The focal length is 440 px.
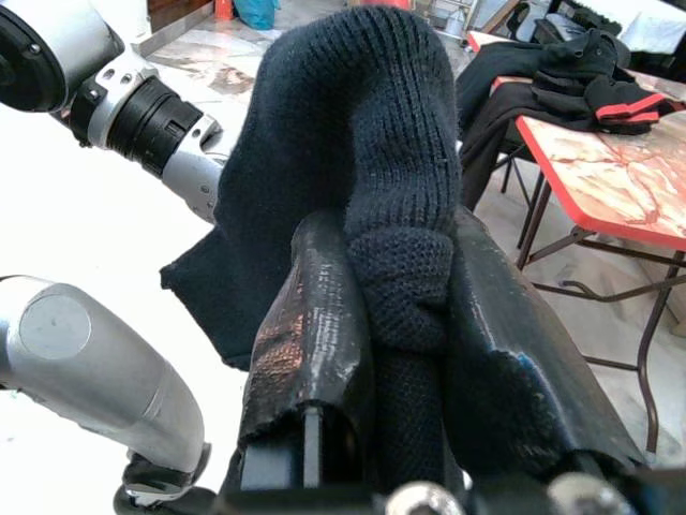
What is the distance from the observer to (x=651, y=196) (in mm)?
553

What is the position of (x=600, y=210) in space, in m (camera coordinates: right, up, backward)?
(0.300, 0.050, -0.503)

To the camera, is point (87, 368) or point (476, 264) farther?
point (87, 368)

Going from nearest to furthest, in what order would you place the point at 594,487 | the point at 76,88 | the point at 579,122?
1. the point at 594,487
2. the point at 76,88
3. the point at 579,122

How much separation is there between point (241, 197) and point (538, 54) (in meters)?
0.915

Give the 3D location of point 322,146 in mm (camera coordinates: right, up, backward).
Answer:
(-5, 22, -88)

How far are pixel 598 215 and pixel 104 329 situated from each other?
52.2 cm

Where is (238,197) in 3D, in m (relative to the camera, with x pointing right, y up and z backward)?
(-0.029, 0.015, -0.118)

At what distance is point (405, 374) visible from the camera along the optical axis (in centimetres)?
6.3

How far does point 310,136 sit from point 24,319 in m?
0.324

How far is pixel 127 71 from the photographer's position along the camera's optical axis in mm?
257

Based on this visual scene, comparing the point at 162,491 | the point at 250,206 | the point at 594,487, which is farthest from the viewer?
the point at 162,491

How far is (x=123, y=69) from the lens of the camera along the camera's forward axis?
0.257m

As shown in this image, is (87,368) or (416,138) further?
(87,368)

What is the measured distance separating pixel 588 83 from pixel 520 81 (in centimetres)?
11.8

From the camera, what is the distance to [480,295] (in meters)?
0.062

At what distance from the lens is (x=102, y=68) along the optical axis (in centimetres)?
25.5

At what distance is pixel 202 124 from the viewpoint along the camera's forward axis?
273 mm

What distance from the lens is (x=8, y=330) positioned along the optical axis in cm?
30.2

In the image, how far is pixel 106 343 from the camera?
0.349 m

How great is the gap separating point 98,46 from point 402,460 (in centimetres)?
28.1

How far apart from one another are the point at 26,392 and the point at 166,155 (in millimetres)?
216

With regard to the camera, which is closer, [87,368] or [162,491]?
[87,368]
